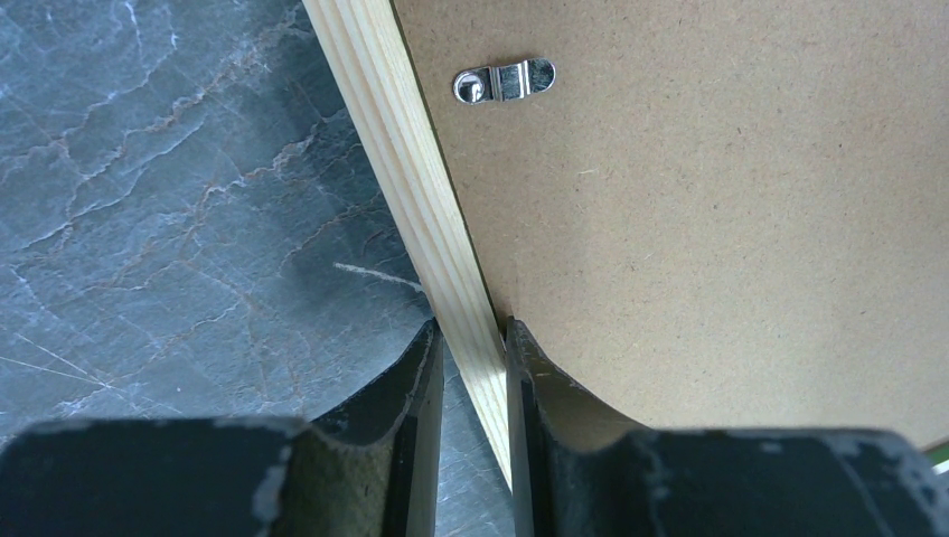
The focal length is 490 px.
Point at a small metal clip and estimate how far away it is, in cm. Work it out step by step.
Pixel: (505, 83)
Endpoints: (453, 90), (554, 74)
Size in the image = √((554 − 453)² + (90 − 74)²) = 102 px
Actual size ≈ 2.5 cm
Depth = focal length × actual size / size in the image = 490 × 2.5 / 102 = 12.0 cm
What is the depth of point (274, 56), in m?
0.11
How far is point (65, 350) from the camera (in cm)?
13.0
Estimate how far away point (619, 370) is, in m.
0.18
